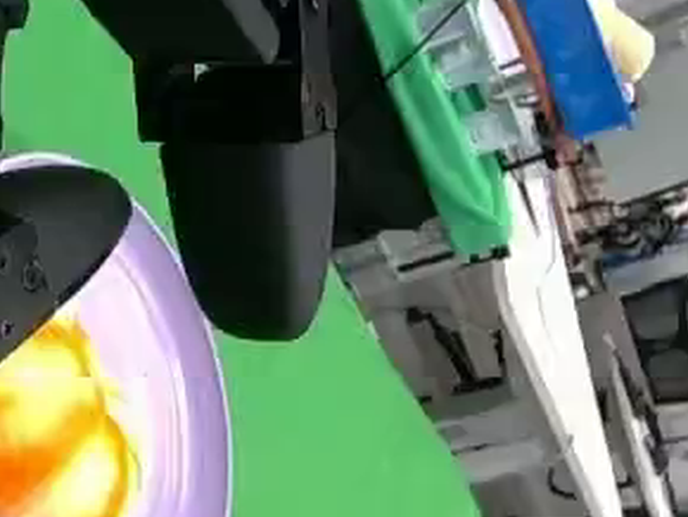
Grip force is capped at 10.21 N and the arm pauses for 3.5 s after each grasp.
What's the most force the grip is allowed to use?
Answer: 10.21 N
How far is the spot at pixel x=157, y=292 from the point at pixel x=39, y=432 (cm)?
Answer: 15.9 centimetres
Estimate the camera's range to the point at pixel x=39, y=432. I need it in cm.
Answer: 29.2 centimetres
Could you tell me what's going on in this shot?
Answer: Black gripper fingers hover over a green surface beside a pale purple dish holding something yellow-orange, with a cluttered room in the background.
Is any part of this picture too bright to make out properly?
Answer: Yes, the yellow-orange item at the lower left is overexposed, with washed-out highlights.
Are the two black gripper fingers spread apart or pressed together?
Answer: They are spread apart, with a clear gap between them.
